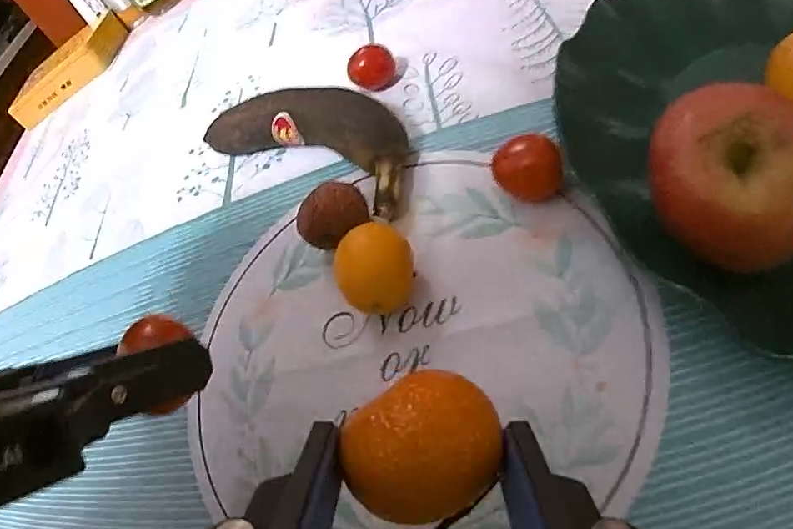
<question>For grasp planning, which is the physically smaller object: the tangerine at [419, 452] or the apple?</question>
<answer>the tangerine</answer>
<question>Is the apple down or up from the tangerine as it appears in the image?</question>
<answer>up</answer>
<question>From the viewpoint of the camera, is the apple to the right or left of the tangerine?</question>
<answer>right</answer>
